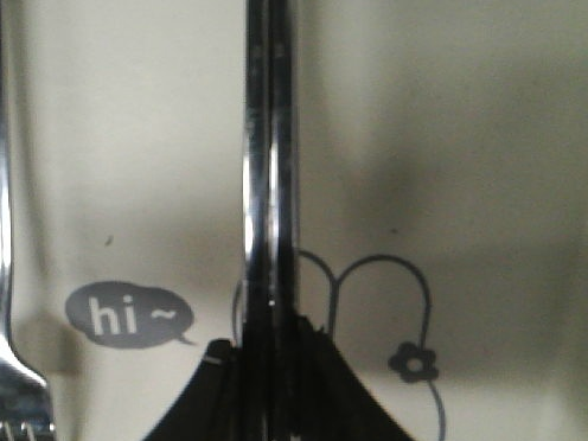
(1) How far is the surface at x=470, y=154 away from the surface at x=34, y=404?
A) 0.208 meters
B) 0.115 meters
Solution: B
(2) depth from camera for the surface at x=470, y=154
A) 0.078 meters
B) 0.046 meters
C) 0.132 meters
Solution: C
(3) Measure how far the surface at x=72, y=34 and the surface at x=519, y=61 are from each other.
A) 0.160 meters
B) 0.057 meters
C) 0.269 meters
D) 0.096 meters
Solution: D
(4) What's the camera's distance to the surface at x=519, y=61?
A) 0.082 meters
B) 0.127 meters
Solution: B
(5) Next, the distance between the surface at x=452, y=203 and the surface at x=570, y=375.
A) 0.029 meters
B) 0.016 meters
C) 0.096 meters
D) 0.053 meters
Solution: D
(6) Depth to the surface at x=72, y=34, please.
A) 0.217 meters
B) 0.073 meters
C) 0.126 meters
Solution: C
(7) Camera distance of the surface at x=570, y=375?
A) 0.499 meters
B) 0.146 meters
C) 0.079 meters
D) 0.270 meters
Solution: B
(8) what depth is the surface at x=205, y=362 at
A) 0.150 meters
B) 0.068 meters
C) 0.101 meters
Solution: C
